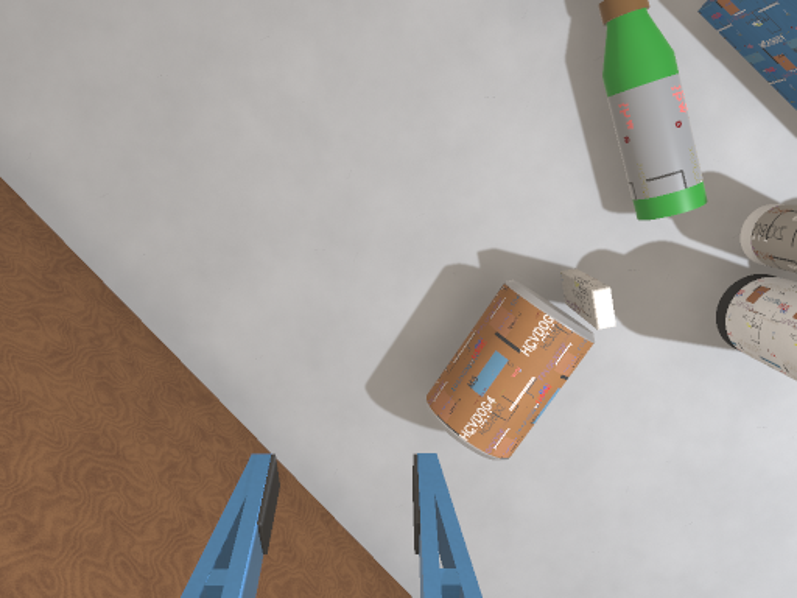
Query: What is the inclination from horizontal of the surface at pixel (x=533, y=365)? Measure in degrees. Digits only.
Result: 1
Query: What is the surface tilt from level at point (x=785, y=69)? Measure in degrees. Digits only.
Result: 90
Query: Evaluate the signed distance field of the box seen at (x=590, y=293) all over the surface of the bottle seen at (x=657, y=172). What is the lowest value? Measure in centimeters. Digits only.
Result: 5
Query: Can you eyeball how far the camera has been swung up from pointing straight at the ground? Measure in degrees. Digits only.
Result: 11
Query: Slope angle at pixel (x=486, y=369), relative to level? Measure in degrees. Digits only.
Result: 35
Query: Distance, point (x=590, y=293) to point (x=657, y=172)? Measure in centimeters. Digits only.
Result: 10
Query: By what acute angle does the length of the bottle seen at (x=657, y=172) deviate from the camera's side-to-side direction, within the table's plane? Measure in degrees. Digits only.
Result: 72
